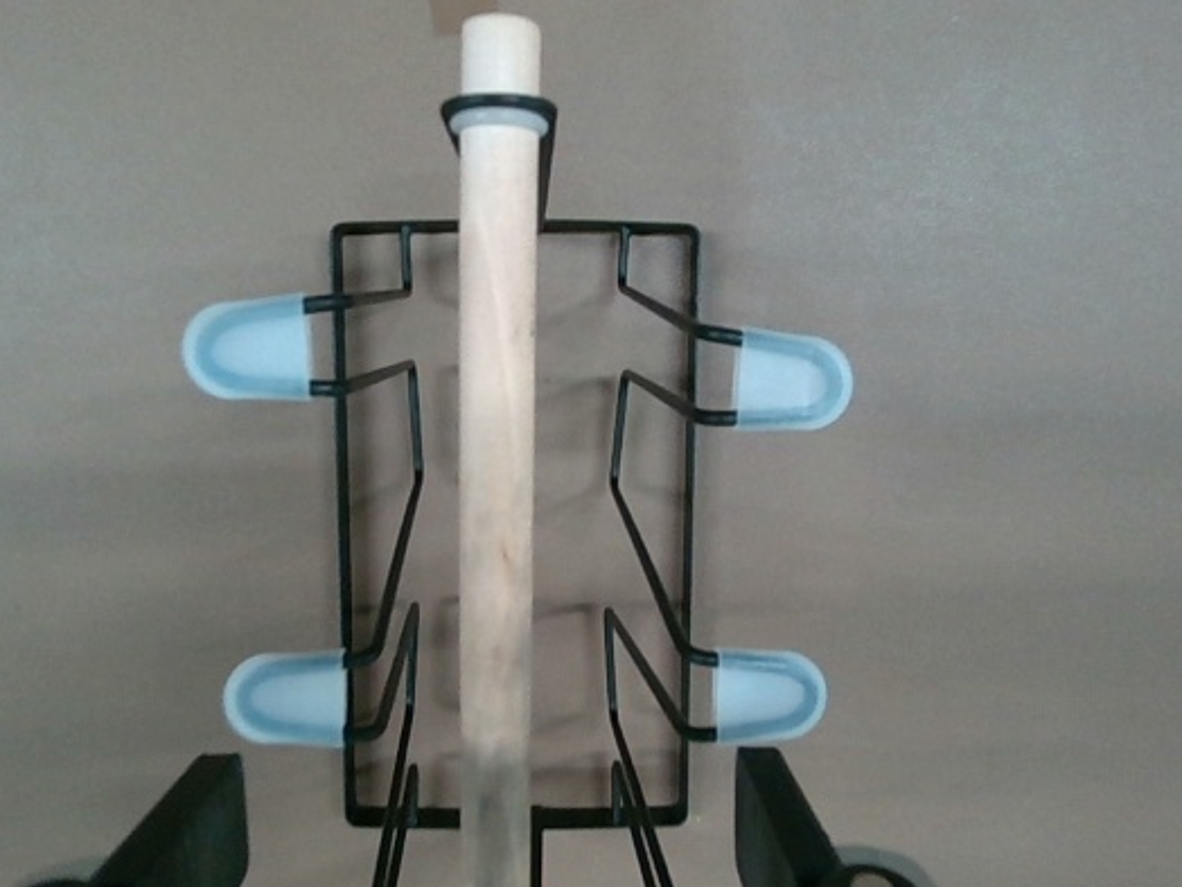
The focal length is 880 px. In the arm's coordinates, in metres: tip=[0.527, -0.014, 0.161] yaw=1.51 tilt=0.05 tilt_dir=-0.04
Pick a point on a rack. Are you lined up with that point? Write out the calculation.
Rack: pixel (689, 522)
Spot straight below the gripper: (493, 768)
Error right in the picture ≈ 0.064 m
Error up in the picture ≈ 0.008 m
Picture right, in the arm's axes = (cos(yaw), sin(yaw)) = (cos(1.51), sin(1.51)) = (0.061, 0.998)
Picture up, in the arm's axes = (-sin(yaw), cos(yaw)) = (-0.998, 0.061)
Move = error right · picture right + error up · picture up = 0.064 · (0.061, 0.998) + 0.008 · (-0.998, 0.061) = (-0.004, 0.064) m
New position = tip + move = (0.527, -0.014) + (-0.004, 0.064) = (0.523, 0.050) m
Distance to move = √((-0.004)² + 0.064²) = 0.064 m
Lined up (within 0.02 m)? 0.064 ≥ 0.02, so no
